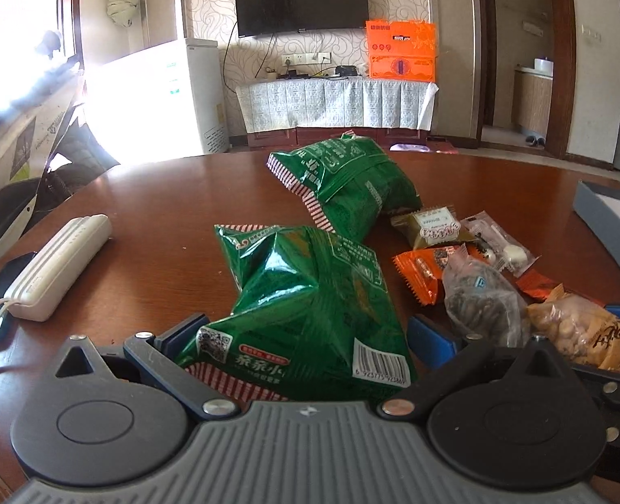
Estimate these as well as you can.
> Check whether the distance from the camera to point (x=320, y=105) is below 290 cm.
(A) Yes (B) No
A
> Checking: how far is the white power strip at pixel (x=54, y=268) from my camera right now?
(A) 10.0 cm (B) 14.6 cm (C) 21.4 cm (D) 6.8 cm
C
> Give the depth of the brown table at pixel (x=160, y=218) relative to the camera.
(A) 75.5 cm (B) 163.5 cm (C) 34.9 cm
C
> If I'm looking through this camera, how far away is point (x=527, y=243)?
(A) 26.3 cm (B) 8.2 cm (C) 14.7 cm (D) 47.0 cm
A
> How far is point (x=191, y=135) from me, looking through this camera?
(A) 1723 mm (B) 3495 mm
A
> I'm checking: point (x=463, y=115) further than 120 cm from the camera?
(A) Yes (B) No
A
